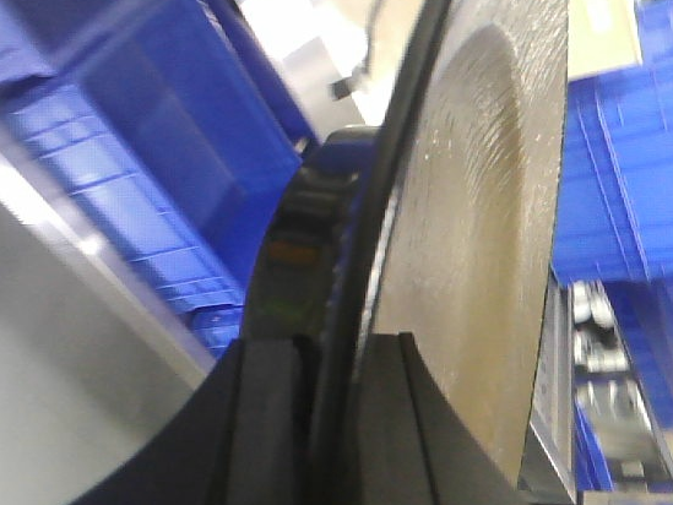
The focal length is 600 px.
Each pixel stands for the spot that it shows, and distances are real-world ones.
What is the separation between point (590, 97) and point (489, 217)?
0.865 metres

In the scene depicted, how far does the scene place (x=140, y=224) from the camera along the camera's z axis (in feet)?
2.764

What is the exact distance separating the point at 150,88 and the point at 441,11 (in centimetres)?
85.7

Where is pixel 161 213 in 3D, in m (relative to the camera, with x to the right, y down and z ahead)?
(-0.239, -0.053, 0.821)

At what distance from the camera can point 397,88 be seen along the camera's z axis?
9.8 centimetres

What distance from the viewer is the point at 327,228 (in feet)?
0.344

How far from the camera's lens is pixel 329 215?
0.107 meters

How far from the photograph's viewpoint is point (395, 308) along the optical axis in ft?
0.549

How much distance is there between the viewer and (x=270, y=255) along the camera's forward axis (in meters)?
0.111

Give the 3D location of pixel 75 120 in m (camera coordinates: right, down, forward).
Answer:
(-0.319, -0.161, 0.731)

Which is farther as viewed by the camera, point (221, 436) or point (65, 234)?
point (65, 234)

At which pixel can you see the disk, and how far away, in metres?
(479, 233), 0.218 metres

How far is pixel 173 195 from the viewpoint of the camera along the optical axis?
2.949 ft

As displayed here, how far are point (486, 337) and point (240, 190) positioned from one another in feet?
2.836

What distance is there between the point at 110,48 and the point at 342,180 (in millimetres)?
750

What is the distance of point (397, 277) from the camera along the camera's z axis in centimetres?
16.3

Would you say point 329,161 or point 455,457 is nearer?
point 455,457

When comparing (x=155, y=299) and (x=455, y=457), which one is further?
(x=155, y=299)
